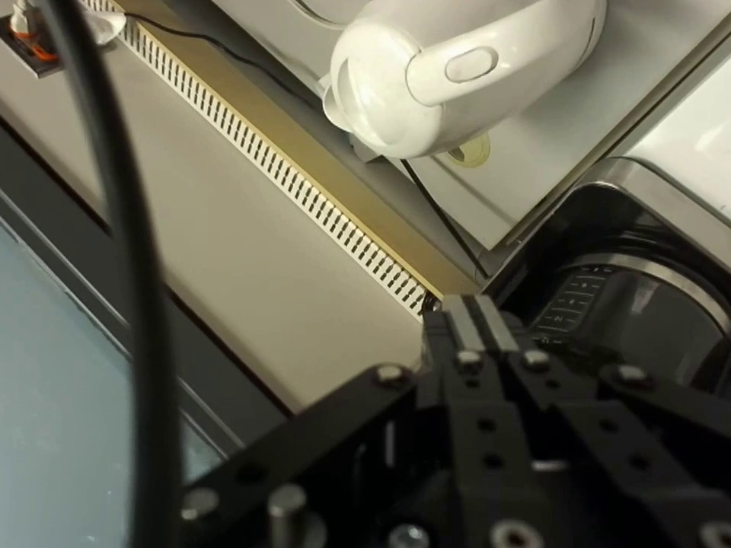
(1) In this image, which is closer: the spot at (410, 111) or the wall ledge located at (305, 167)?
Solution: the spot at (410, 111)
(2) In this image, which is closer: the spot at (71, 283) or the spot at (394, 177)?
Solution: the spot at (71, 283)
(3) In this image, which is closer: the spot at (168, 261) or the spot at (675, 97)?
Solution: the spot at (675, 97)
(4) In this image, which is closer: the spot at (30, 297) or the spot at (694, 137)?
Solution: the spot at (694, 137)
